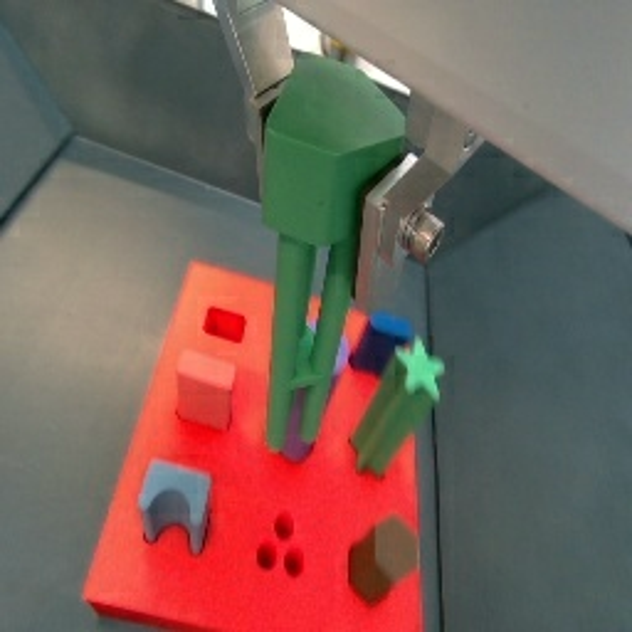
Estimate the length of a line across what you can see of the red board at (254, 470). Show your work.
Physical size ≈ 22.7 cm
Edges: (136, 433), (416, 522)
Size in the image = √((416 − 136)² + (522 − 433)²) = 294 px
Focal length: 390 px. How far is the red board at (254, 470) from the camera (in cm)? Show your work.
Depth = focal length × physical size ÷ size in the image = 390 × 22.7 ÷ 294 = 30.1 cm
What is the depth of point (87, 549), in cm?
29.3
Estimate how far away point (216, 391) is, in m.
0.275
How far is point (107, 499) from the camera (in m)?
0.312
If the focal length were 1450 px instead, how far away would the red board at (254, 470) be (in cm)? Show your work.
Depth = focal length × physical size ÷ size in the image = 1450 × 22.7 ÷ 294 = 112.0 cm
